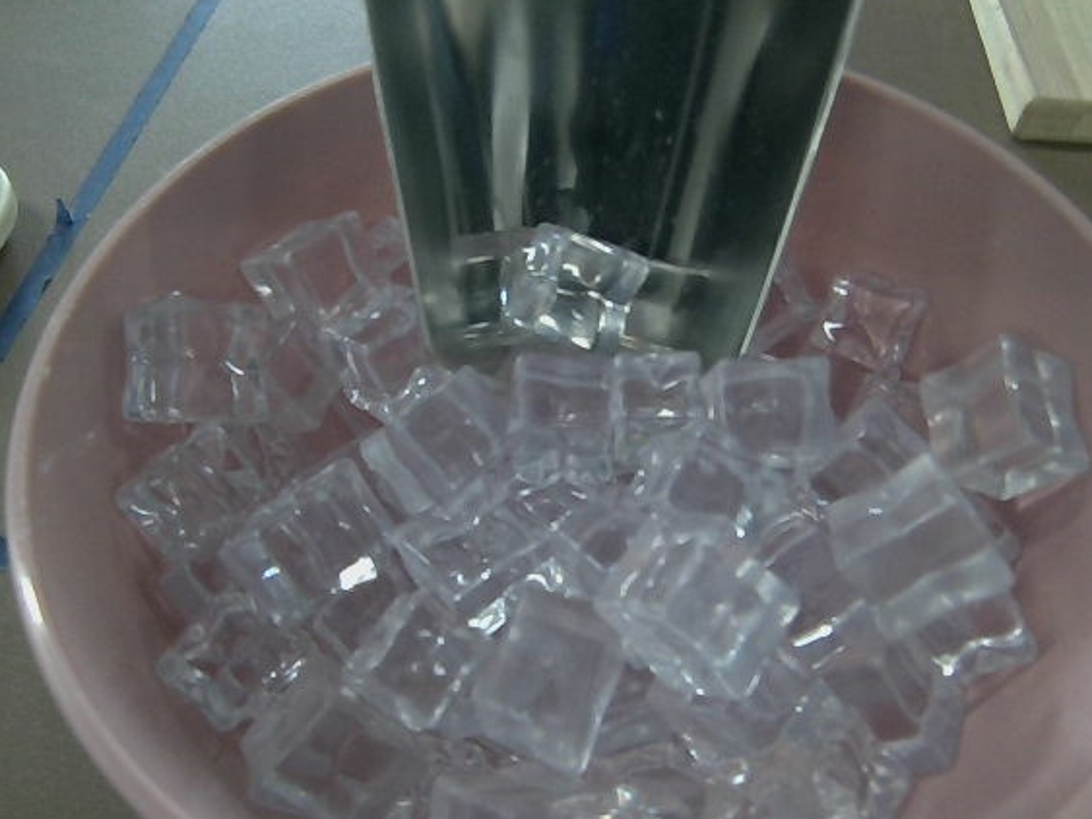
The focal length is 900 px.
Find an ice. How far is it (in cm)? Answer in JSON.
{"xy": [1001, 420], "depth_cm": 18.4}
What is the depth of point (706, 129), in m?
0.187
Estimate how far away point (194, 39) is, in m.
0.392
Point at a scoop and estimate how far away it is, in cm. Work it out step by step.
Location: (631, 96)
Opposite edges: (390, 154), (813, 154)
Apparent size = 813 - 390 = 423 px
Actual size ≈ 8.6 cm
Distance from the camera = focal length × actual size / apparent size = 900 × 8.6 / 423 = 18.3 cm
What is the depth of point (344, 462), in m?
0.192
